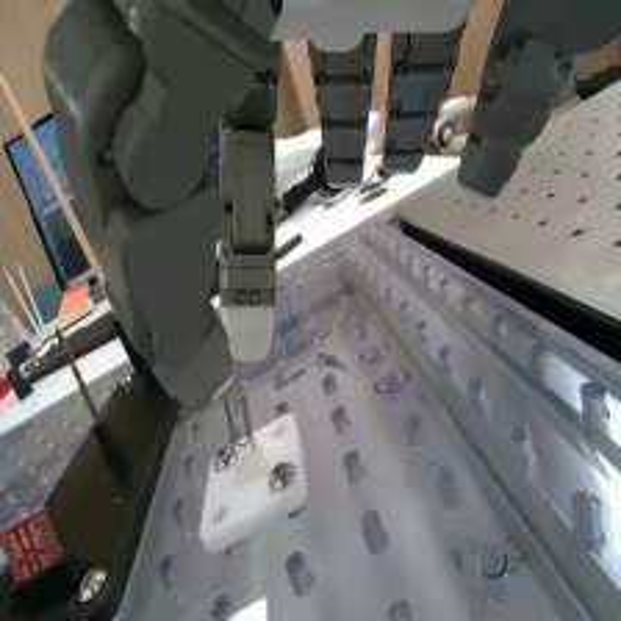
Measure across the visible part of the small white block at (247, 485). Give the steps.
Actual span ≈ 4.0 cm
Endpoints: (201, 512), (301, 454)
Span in the image = √((301 − 201)² + (512 − 454)²) = 116 px
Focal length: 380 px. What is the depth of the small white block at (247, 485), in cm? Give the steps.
Distance from the camera = focal length × actual span ÷ span in the image = 380 × 4.0 ÷ 116 = 13.1 cm
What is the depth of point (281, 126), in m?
2.47
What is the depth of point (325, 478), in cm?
13.6
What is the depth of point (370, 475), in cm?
12.9
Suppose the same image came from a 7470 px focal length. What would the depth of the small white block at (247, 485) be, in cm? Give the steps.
Distance from the camera = focal length × actual span ÷ span in the image = 7470 × 4.0 ÷ 116 = 257.6 cm
